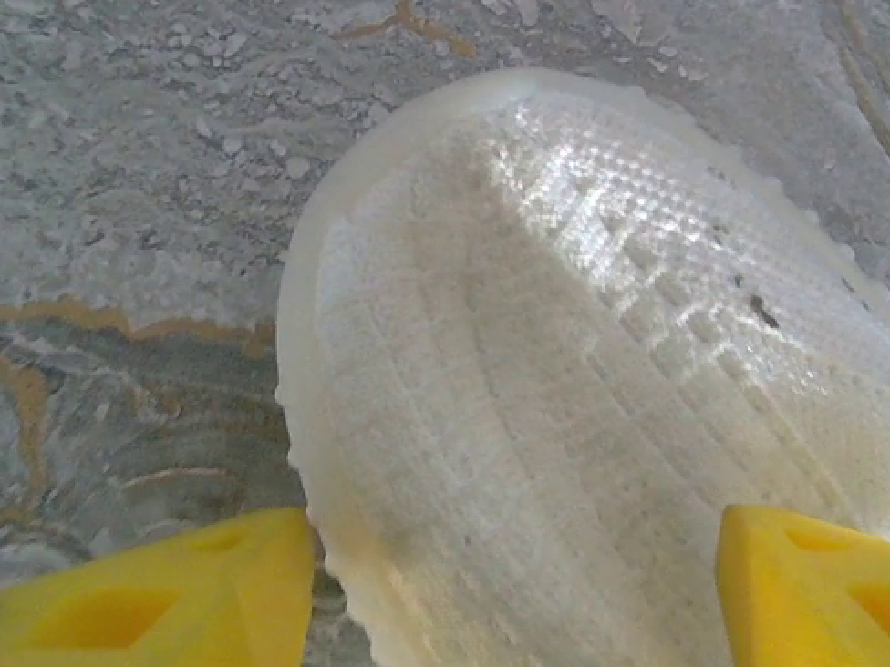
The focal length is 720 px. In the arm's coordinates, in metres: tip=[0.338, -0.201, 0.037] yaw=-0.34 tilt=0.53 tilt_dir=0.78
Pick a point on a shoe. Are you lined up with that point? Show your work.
Shoe: at (571, 336)
Where the gripper would land: (515, 547)
Gap right in the image ≈ 0.006 m
Gap up in the image ≈ 0.028 m
Image right, in the arm's axes = (cos(yaw), sin(yaw)) = (cos(-0.34), sin(-0.34)) = (0.943, -0.333)
Image up, in the arm's axes = (-sin(yaw), cos(yaw)) = (0.333, 0.943)
Move = gap right × image right + gap up × image up = 0.006 × (0.943, -0.333) + 0.028 × (0.333, 0.943) = (0.015, 0.024) m
New position = tip + move = (0.338, -0.201) + (0.015, 0.024) = (0.353, -0.177) m
Length of the move = √(0.015² + 0.024²) = 0.028 m
Lined up (within 0.02 m)? 0.028 ≥ 0.02, so no
